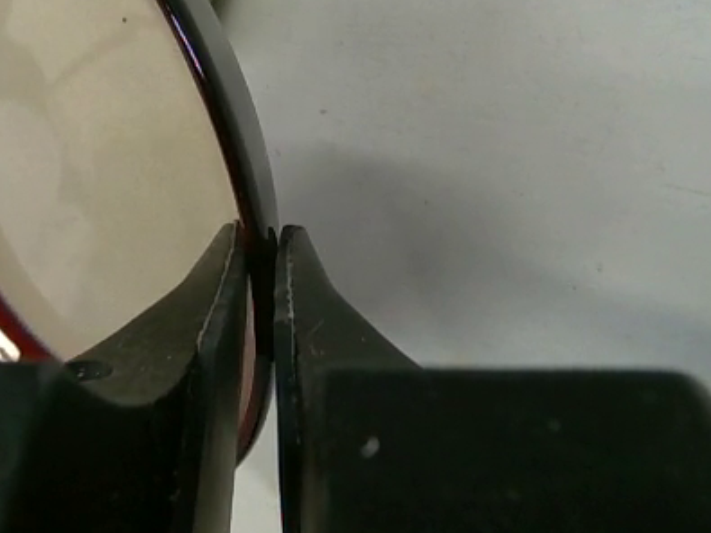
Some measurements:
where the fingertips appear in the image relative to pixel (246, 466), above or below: Above.
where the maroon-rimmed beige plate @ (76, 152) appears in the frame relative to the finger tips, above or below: Above.
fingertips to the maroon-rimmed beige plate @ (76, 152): 3.1 in.
